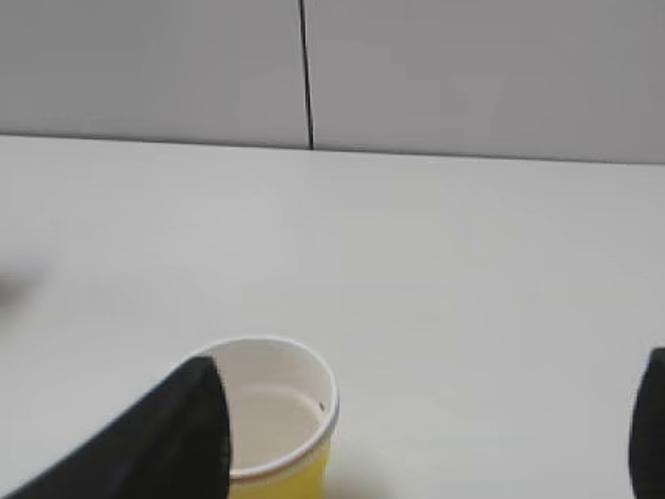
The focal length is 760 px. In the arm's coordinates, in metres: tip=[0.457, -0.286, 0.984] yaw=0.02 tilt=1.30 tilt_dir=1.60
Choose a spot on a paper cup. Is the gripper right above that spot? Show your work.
Paper cup: pixel (279, 388)
Where the gripper would land: below the picture
Gap right in the picture ≈ -0.070 m
Gap up in the picture ≈ 0.141 m
Picture right, in the arm's axes = (cos(yaw), sin(yaw)) = (cos(0.02), sin(0.02)) = (1.000, 0.020)
Picture up, in the arm's axes = (-sin(yaw), cos(yaw)) = (-0.020, 1.000)
Move = gap right × picture right + gap up × picture up = -0.070 × (1.000, 0.020) + 0.141 × (-0.020, 1.000) = (-0.073, 0.140) m
Goal = tip + move = (0.457, -0.286) + (-0.073, 0.140) = (0.384, -0.146) m
Distance to move = √((-0.073)² + 0.140²) = 0.158 m
Lined up (within 0.02 m)? 0.158 ≥ 0.02, so no
